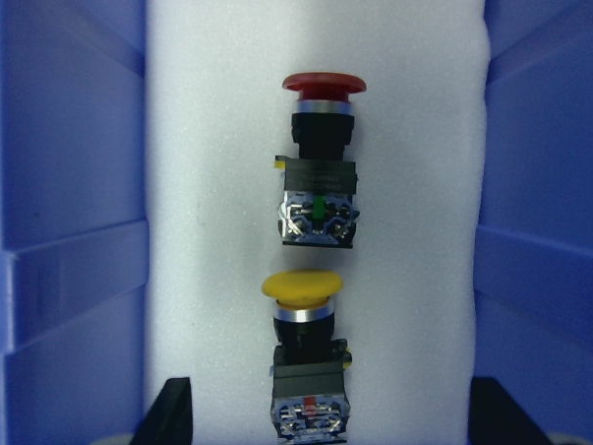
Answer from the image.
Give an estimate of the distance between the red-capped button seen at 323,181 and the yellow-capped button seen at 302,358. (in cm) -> 8.3 cm.
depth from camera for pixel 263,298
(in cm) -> 23.7 cm.
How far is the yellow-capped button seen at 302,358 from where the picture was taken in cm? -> 21.3 cm.
